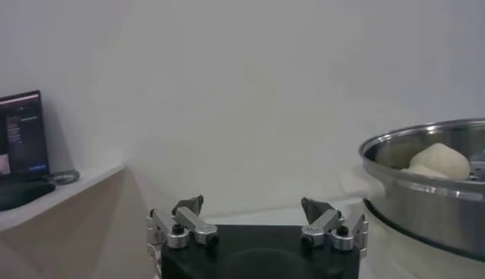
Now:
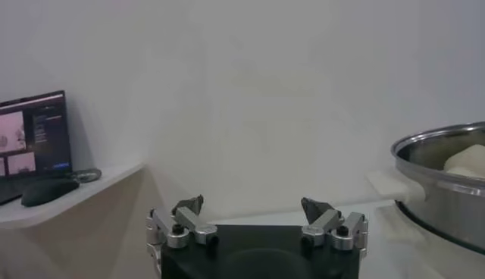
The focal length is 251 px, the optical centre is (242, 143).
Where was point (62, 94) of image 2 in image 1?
[38, 94]
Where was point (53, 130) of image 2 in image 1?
[28, 131]
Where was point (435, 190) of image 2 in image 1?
[394, 188]
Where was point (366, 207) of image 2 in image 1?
[342, 204]
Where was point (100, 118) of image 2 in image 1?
[78, 119]
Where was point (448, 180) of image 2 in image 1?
[406, 179]
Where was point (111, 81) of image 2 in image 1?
[89, 81]
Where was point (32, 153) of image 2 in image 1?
[5, 155]
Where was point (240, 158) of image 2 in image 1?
[221, 158]
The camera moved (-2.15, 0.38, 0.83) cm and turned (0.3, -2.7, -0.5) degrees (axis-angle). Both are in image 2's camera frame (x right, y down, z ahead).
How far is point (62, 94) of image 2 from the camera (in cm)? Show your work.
Same point in image 1: (38, 94)
Lens distortion: small
With the camera's turn undone = (38, 94) rotated by (-0.3, 2.7, 0.5) degrees = (58, 95)
Parallax in x = 58 - 62 = -4 px, too small to triangulate
Depth: about 76.8 cm
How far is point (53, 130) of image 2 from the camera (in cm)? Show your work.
Same point in image 1: (28, 131)
Lens distortion: small
With the camera's turn undone = (28, 131) rotated by (-0.3, 2.7, 0.5) degrees = (48, 131)
Parallax in x = 48 - 53 = -5 px, too small to triangulate
Depth: about 77.0 cm
